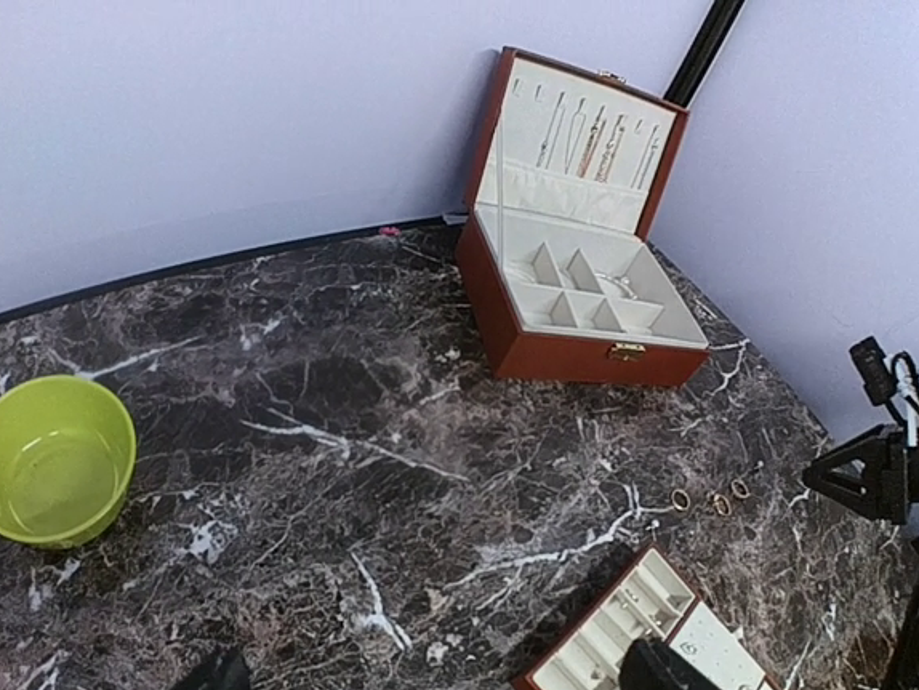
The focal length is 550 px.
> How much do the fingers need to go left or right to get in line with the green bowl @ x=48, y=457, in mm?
left 251
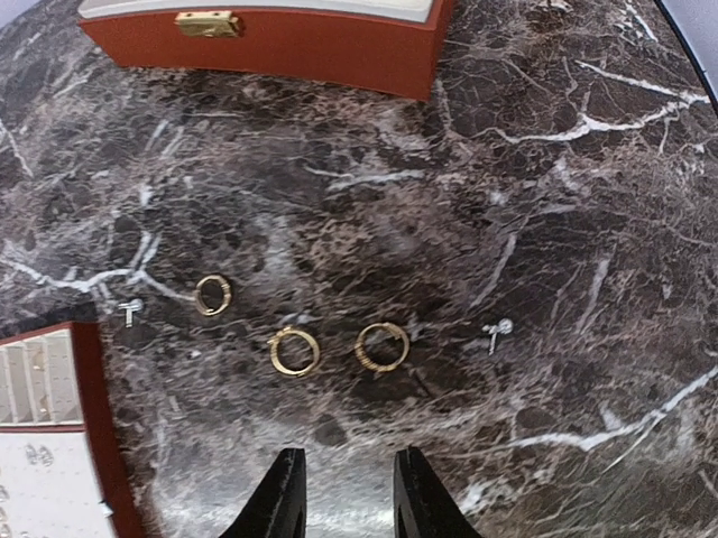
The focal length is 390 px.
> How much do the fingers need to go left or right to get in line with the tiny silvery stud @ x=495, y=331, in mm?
right 67
